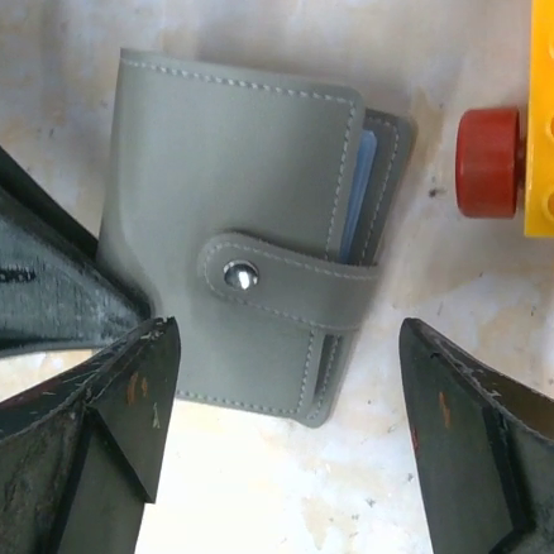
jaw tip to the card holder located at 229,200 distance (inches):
1.5
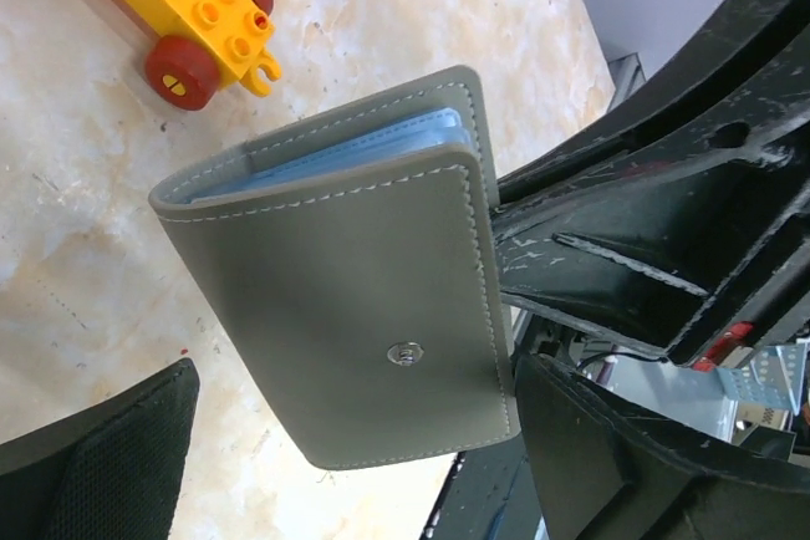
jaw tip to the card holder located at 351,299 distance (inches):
1.3
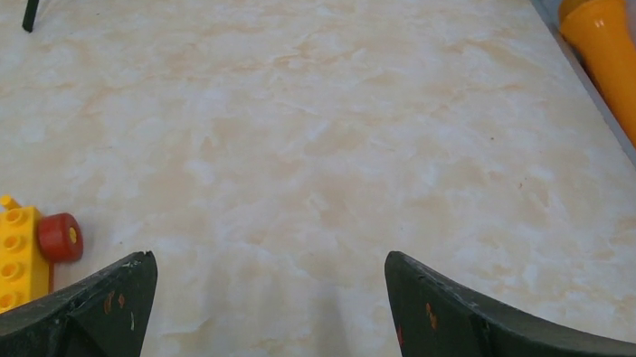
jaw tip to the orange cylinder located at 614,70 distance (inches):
14.5
